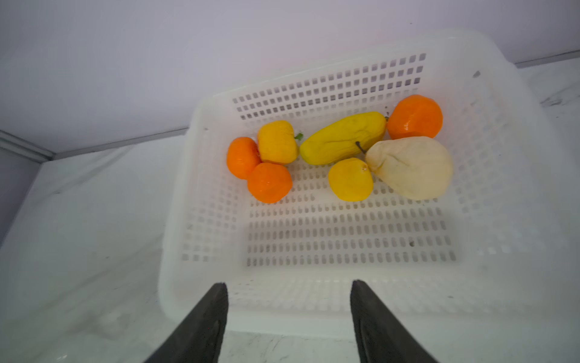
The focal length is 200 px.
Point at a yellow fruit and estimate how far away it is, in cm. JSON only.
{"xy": [349, 174], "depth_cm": 24.2}
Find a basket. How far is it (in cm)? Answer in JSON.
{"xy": [466, 257], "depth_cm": 22.2}
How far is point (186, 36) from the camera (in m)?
0.293
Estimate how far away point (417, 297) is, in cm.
17.4
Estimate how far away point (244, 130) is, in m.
0.331
